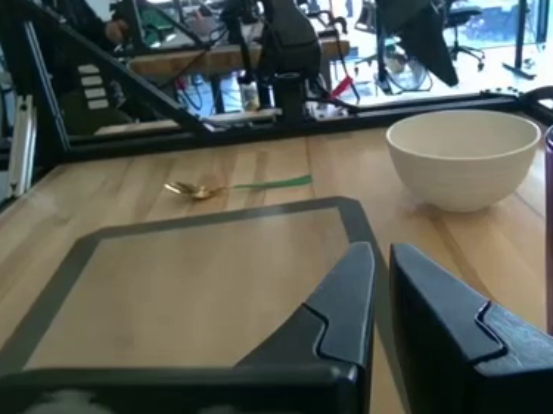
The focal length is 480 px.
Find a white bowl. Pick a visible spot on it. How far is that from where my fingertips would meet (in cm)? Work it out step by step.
Where the fingertips would meet: pixel (390, 269), depth ≈ 10.9 cm
White bowl: pixel (459, 162), depth ≈ 43.4 cm
Forward = object depth − fingertip depth = 43.4 − 10.9 = 32.5 cm
Right of the fingertips ≈ 9.3 cm
Down from the fingertips ≈ -4.1 cm
Straight-line distance = √(forward² + right² + down²) = √(32.5² + 9.3² + (-4.1)²) = 34.1 cm
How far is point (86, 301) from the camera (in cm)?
39.0
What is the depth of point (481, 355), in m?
0.06
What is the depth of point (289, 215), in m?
0.50
